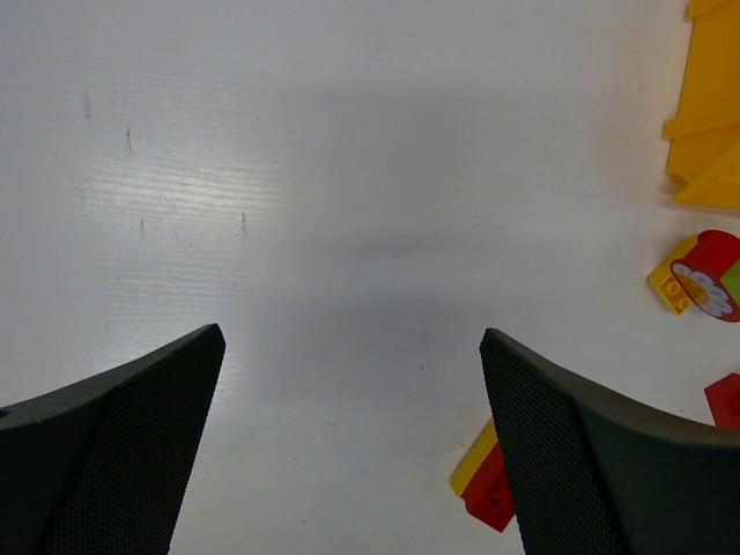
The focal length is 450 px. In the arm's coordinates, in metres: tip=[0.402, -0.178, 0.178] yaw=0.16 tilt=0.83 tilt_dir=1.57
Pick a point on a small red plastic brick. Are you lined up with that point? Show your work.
Small red plastic brick: at (489, 502)
Spot straight below the gripper: (318, 290)
Offset right in the image ≈ 0.115 m
Offset up in the image ≈ -0.144 m
Image right, in the arm's axes = (cos(yaw), sin(yaw)) = (cos(0.16), sin(0.16)) = (0.987, 0.159)
Image up, in the arm's axes = (-sin(yaw), cos(yaw)) = (-0.159, 0.987)
Move = offset right × image right + offset up × image up = 0.115 × (0.987, 0.159) + (-0.144) × (-0.159, 0.987) = (0.136, -0.124) m
New position = tip + move = (0.402, -0.178) + (0.136, -0.124) = (0.538, -0.302) m
Length of the move = √(0.136² + (-0.124)²) = 0.184 m
Lined up (within 0.02 m)? 0.184 ≥ 0.02, so no
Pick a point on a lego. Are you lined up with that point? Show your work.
Lego: at (702, 133)
Spot straight below the gripper: (318, 290)
Offset right in the image ≈ 0.265 m
Offset up in the image ≈ 0.113 m
Image right, in the arm's axes = (cos(yaw), sin(yaw)) = (cos(0.16), sin(0.16)) = (0.987, 0.159)
Image up, in the arm's axes = (-sin(yaw), cos(yaw)) = (-0.159, 0.987)
Move = offset right × image right + offset up × image up = 0.265 × (0.987, 0.159) + 0.113 × (-0.159, 0.987) = (0.244, 0.154) m
New position = tip + move = (0.402, -0.178) + (0.244, 0.154) = (0.646, -0.024) m
Length of the move = √(0.244² + 0.154²) = 0.289 m
Lined up (within 0.02 m)? 0.289 ≥ 0.02, so no
